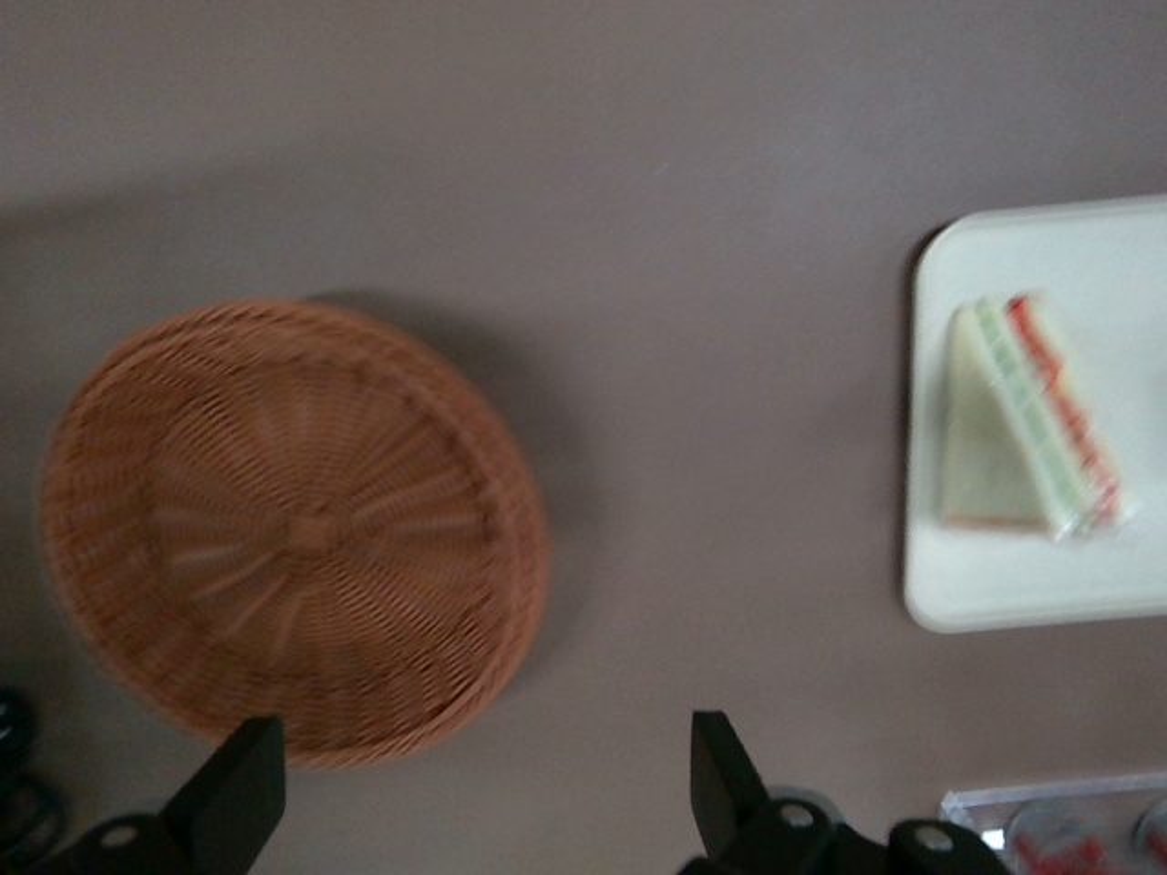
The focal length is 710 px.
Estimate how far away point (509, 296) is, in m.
0.42
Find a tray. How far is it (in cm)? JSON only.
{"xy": [1094, 595], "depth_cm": 47.2}
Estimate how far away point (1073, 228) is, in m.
0.41
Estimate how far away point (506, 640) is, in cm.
42.5
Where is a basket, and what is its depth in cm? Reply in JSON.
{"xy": [294, 529], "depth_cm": 45.1}
